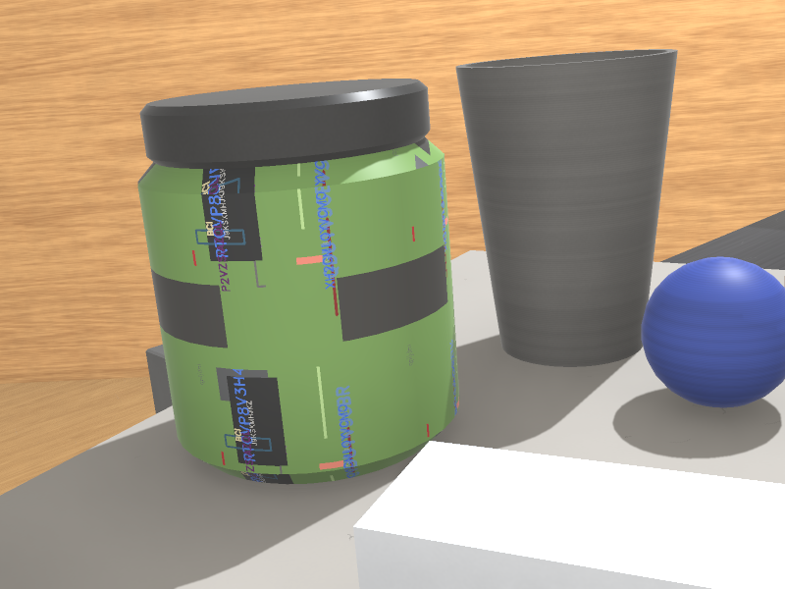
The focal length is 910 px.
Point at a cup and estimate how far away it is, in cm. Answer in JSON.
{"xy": [569, 195], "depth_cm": 27.9}
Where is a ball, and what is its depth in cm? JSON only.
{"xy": [717, 332], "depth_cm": 24.0}
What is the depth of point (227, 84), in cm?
243.1
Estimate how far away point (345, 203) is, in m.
0.214
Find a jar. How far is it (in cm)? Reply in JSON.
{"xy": [301, 276], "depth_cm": 21.5}
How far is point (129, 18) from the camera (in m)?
2.401
